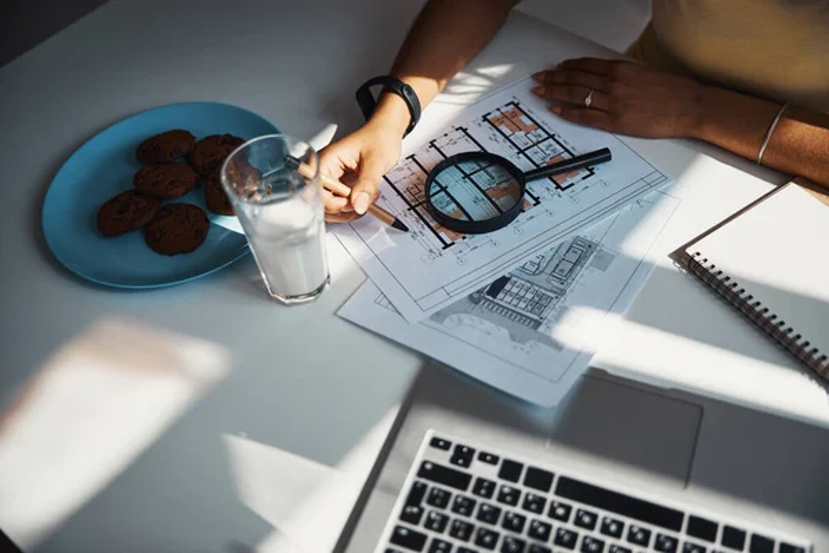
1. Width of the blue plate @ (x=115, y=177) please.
Around 21.3 centimeters, I'd say.
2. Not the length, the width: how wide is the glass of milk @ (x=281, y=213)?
Close to 6.6 centimeters.
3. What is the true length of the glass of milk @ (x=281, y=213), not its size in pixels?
Probably 13.7 centimeters.
